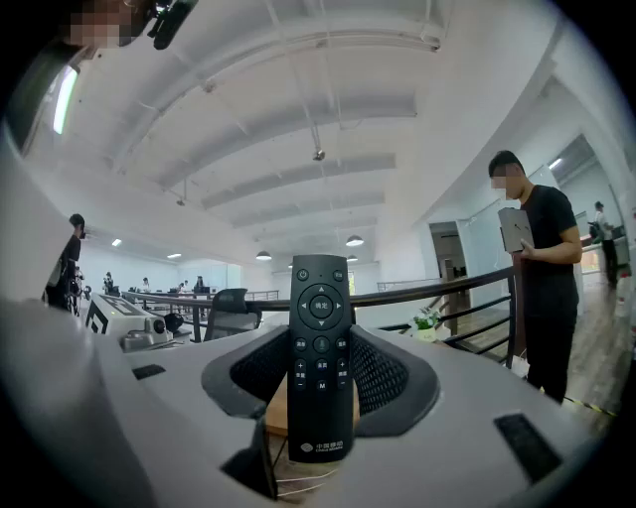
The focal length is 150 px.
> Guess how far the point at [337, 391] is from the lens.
Roughly 0.09m
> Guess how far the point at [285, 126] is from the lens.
Roughly 2.01m
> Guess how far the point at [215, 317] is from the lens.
Roughly 0.93m
